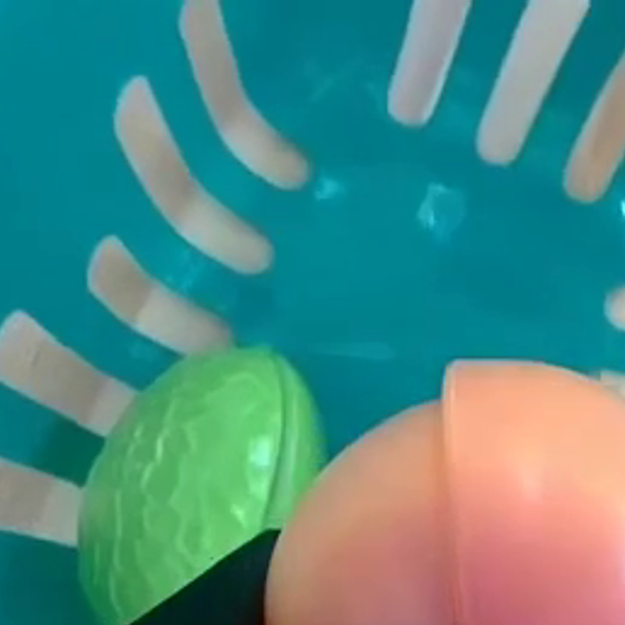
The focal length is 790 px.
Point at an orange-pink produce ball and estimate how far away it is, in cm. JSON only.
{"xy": [492, 623], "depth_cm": 7.2}
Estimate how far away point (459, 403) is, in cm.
8.1
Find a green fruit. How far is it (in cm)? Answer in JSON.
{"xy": [209, 466], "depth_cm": 15.0}
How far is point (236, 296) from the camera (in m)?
0.204
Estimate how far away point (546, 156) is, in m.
0.221
